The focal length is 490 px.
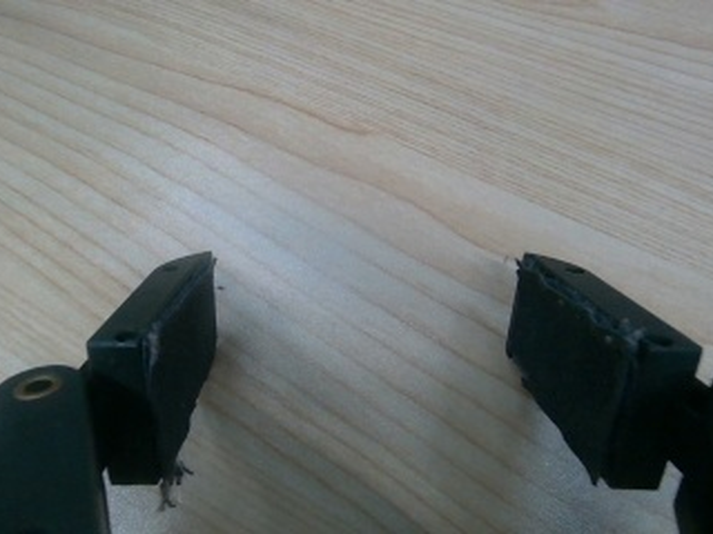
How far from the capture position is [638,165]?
0.480ft

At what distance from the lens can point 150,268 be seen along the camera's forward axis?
0.118 meters

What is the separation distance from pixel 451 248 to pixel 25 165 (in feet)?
0.399

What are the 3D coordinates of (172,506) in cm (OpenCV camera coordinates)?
(-3.6, 4.7, 9.3)

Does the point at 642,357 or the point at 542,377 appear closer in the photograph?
the point at 642,357

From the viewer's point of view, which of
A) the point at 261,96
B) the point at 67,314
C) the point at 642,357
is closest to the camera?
the point at 642,357

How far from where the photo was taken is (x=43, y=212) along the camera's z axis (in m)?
0.124

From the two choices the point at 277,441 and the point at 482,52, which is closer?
the point at 277,441

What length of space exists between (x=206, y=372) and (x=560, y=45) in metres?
0.159

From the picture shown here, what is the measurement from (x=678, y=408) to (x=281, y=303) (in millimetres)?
78

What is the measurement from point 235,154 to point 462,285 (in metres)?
0.073

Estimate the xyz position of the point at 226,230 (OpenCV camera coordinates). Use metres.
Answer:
(-0.034, -0.010, 0.125)

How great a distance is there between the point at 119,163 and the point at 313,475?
0.100 metres

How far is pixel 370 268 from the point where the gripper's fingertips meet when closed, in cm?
1.3

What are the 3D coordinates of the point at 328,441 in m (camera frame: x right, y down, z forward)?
(-0.006, 0.037, 0.102)

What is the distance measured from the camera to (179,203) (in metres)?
0.128

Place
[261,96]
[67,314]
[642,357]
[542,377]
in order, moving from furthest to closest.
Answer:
[261,96], [67,314], [542,377], [642,357]

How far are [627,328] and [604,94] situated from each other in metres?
0.118

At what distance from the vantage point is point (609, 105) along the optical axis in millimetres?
158

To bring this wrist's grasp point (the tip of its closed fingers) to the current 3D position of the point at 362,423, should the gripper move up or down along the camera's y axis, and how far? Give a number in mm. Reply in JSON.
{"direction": "down", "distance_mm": 27}

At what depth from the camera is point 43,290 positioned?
0.370 feet

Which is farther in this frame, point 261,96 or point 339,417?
point 261,96

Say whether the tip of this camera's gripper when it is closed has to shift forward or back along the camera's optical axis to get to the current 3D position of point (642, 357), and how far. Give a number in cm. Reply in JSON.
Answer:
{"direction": "back", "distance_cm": 4.6}

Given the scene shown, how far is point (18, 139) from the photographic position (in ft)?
0.444

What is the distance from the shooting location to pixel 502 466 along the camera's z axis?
102 millimetres

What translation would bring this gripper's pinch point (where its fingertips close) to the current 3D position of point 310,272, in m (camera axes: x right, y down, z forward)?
(-0.011, -0.005, 0.008)

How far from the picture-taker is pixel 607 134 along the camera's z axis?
0.498ft
